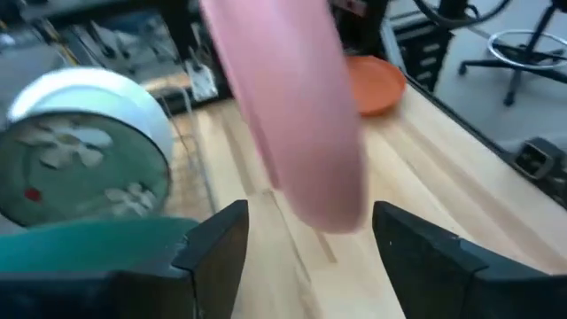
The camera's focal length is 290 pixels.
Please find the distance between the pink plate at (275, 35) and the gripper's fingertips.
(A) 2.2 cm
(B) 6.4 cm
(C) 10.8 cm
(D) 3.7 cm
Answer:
(B)
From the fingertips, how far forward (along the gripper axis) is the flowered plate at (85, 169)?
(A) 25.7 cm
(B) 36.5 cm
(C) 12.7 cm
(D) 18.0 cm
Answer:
(A)
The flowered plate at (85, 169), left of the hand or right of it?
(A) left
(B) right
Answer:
(A)
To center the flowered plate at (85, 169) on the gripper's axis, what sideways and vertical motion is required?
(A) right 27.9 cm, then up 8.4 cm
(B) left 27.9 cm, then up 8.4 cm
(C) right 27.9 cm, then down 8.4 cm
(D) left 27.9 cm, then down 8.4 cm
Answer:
(D)
